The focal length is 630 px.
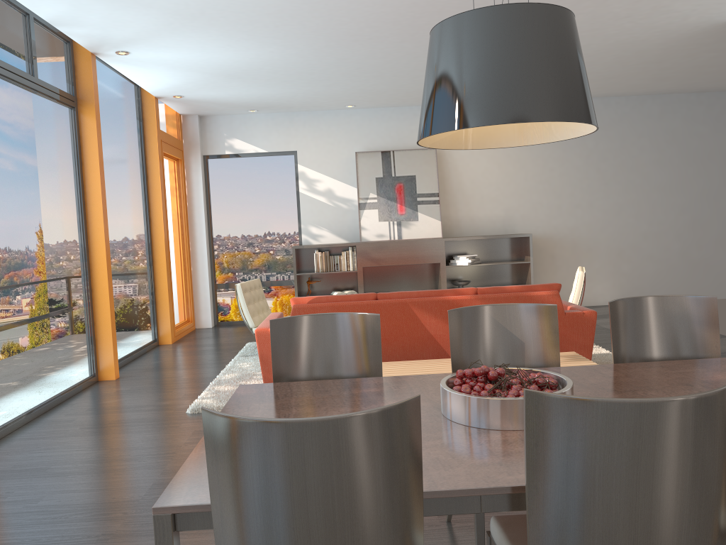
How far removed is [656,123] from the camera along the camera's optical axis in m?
9.51

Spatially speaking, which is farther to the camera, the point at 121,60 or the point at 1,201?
the point at 121,60

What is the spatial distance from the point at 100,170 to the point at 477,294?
3.80 metres

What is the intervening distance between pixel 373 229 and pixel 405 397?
6944 mm

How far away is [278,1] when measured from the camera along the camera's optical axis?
194 inches

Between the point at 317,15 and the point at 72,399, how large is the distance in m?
3.89

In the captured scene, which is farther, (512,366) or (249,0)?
(249,0)

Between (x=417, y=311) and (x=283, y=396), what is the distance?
242cm

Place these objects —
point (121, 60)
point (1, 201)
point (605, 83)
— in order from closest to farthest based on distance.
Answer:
point (1, 201), point (121, 60), point (605, 83)

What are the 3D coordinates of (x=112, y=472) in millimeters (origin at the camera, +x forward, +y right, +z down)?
(3652, -1456, 1195)

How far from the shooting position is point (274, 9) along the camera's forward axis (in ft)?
16.7

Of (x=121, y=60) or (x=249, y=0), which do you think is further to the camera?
(x=121, y=60)

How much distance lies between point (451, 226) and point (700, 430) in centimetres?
834

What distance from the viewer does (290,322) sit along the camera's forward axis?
2760 millimetres

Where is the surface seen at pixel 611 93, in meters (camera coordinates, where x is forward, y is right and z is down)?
(9.21, 3.64, -2.54)

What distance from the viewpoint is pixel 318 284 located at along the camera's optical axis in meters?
9.38

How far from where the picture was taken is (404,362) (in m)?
4.59

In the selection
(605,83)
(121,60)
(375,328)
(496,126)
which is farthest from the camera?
(605,83)

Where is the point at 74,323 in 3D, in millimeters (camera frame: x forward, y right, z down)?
(5755, -2638, 514)

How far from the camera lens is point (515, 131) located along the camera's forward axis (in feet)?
7.46

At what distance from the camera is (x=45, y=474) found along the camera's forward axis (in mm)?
3684

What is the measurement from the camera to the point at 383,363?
4581mm

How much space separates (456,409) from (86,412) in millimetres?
3981
